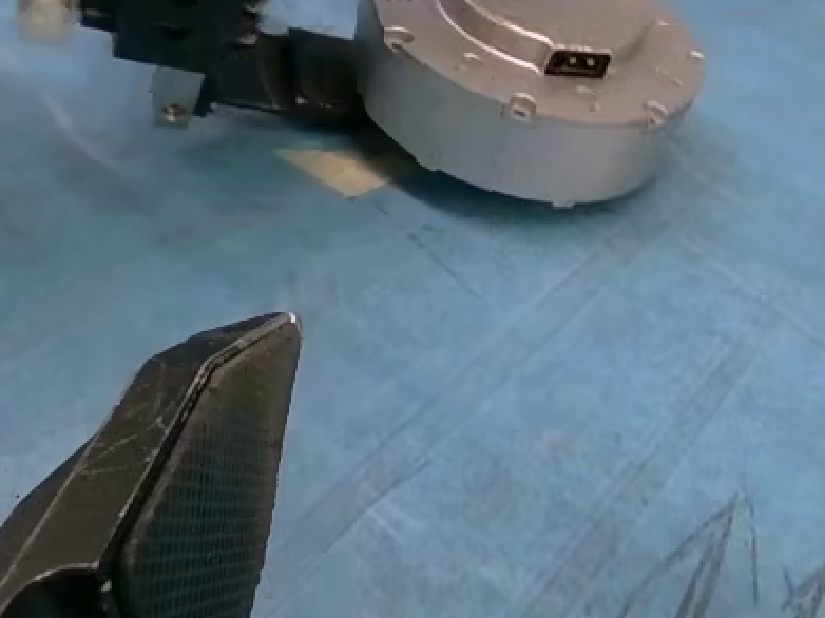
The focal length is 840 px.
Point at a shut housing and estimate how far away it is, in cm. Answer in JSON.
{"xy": [530, 64], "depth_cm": 20.6}
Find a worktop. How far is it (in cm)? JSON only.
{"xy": [703, 450], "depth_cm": 16.8}
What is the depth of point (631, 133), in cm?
20.7
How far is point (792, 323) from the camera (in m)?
0.200
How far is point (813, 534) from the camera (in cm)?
15.5
